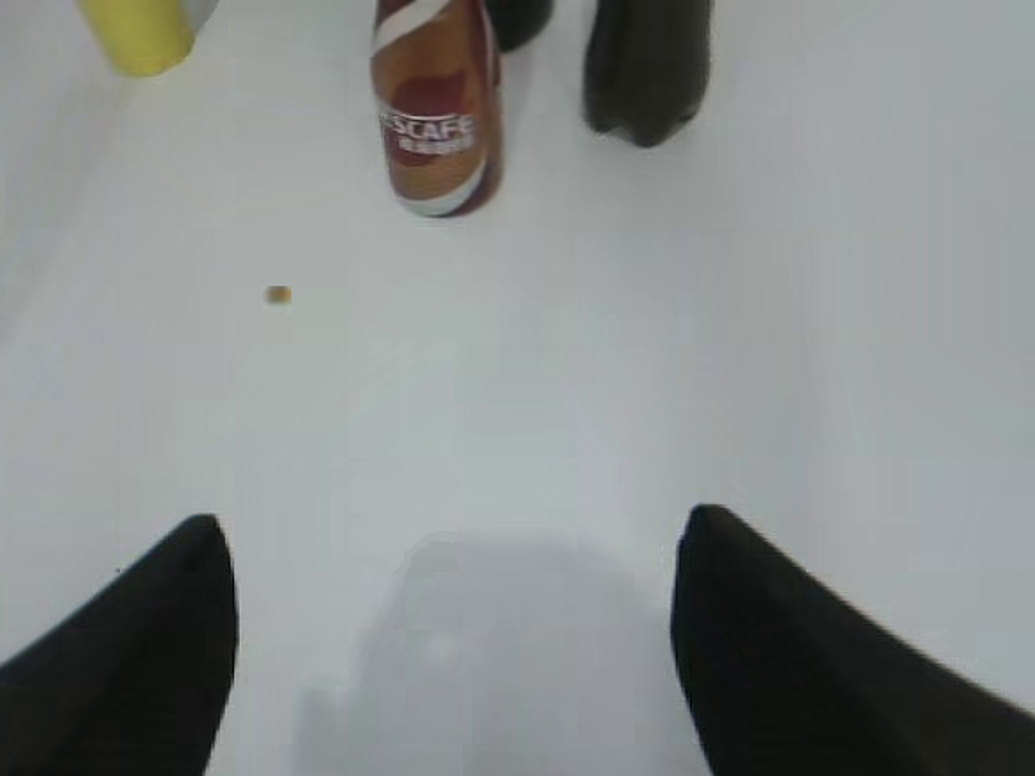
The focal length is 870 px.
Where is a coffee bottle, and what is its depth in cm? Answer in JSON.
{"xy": [433, 52], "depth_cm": 31.6}
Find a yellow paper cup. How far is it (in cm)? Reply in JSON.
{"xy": [143, 34], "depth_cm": 42.3}
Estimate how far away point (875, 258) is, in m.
0.339
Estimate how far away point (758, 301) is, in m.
0.336
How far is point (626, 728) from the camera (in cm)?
26.7
